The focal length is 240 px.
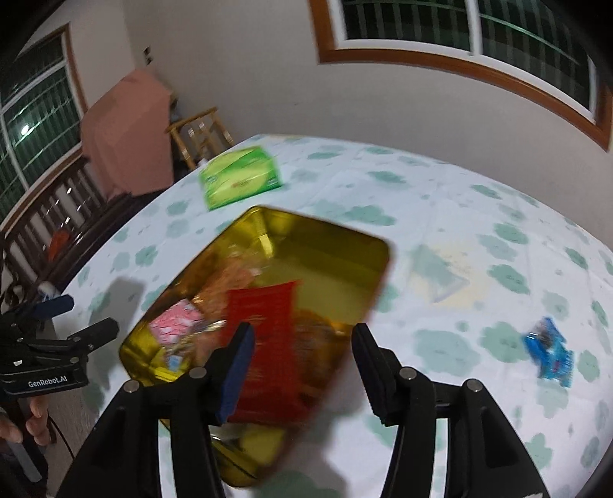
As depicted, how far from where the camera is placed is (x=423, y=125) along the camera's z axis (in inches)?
32.78

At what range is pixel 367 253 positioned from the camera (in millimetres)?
231

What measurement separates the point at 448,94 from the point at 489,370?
1.069 metres

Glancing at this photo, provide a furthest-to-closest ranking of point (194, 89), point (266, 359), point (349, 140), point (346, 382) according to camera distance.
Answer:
point (194, 89)
point (349, 140)
point (346, 382)
point (266, 359)

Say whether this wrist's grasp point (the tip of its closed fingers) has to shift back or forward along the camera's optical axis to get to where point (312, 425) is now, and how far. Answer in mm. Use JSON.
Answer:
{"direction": "forward", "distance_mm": 26}

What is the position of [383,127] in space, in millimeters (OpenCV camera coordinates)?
(398, -668, 956)

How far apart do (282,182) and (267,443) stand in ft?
1.272

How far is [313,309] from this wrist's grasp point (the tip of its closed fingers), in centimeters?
9.9

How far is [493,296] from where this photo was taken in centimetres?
19.6

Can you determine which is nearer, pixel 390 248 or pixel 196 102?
pixel 390 248

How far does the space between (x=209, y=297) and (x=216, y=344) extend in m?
0.067

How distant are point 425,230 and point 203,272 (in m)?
0.275

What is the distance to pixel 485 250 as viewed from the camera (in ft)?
0.781

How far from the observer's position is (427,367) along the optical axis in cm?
16.9

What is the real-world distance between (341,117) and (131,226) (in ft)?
3.570

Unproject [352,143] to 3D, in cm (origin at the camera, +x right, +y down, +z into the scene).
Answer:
(12.0, -28.6, 49.4)

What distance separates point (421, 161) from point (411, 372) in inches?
18.32

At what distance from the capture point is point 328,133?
1.143m

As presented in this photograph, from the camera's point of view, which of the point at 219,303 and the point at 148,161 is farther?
the point at 148,161

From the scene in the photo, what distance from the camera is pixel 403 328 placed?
0.651ft

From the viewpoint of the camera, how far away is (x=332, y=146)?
0.497 m

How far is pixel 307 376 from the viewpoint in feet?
0.529

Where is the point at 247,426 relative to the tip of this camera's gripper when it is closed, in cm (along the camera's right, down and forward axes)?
(-4.2, 8.6, 1.6)

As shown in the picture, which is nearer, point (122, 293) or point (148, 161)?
point (122, 293)

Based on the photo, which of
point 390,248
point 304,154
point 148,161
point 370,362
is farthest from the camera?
point 148,161

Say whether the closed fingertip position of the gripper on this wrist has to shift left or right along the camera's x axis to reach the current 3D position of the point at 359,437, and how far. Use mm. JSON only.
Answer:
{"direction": "right", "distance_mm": 43}

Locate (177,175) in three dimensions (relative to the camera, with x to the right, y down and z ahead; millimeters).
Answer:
(-1308, -938, 2097)
